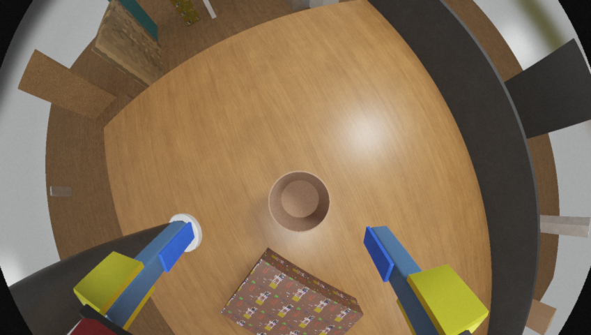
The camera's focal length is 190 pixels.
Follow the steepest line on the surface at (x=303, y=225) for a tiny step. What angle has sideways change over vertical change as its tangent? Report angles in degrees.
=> About 8 degrees
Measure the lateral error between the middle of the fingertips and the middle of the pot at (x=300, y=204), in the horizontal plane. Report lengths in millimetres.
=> About 10 mm
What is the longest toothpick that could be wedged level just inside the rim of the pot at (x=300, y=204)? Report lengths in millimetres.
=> About 96 mm
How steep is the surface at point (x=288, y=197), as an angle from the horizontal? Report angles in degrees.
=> About 0 degrees
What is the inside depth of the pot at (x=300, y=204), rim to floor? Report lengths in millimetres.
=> About 79 mm
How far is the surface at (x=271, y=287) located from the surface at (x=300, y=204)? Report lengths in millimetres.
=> About 174 mm
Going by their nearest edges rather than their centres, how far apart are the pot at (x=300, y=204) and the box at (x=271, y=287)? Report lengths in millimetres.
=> About 75 mm
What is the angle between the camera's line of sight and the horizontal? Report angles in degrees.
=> About 84 degrees
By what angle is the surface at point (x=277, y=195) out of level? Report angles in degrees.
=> About 81 degrees
